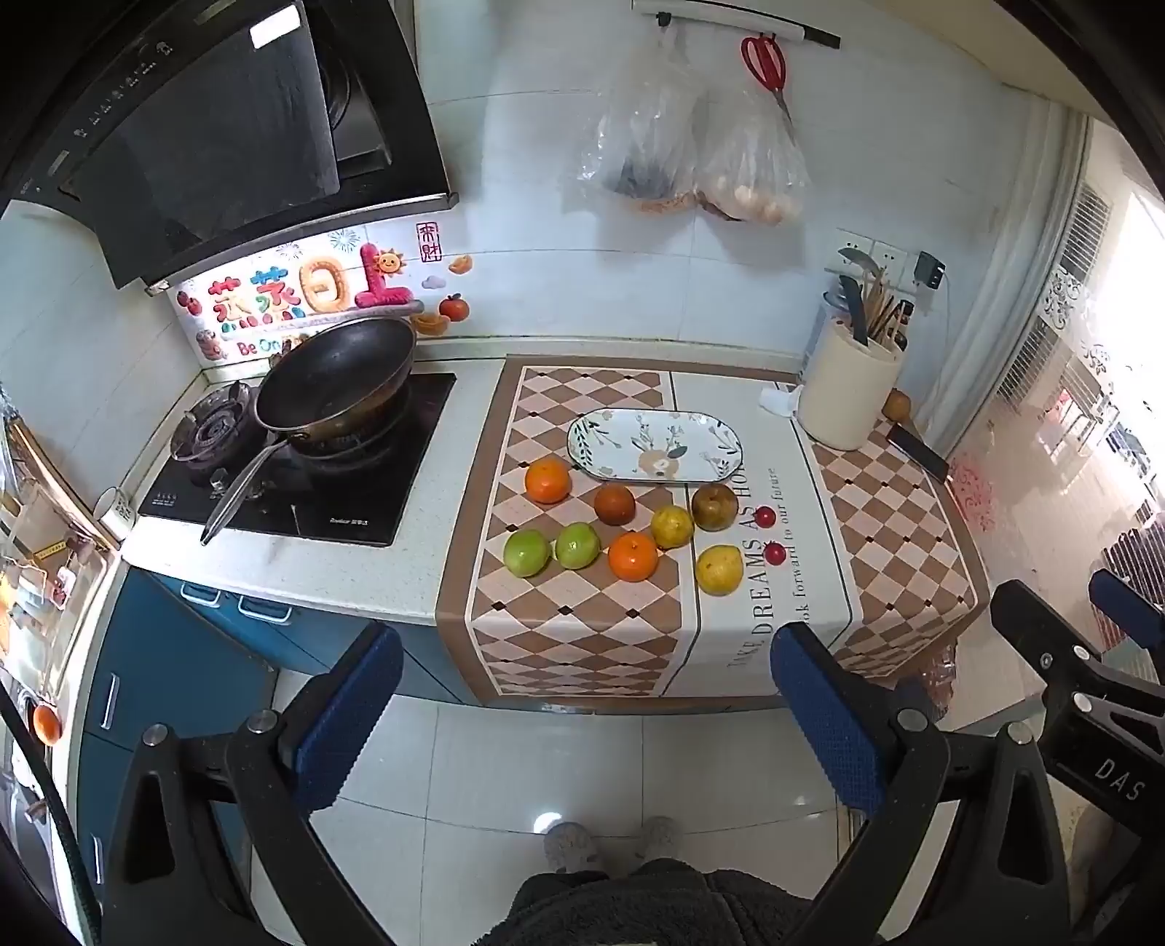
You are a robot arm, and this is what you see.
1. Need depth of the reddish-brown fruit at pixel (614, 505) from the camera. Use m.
Around 0.597 meters
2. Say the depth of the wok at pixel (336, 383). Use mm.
Around 720 millimeters
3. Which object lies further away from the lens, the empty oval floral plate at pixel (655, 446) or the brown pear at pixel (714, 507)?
The empty oval floral plate
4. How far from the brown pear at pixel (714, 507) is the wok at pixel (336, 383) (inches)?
Around 27.1 inches
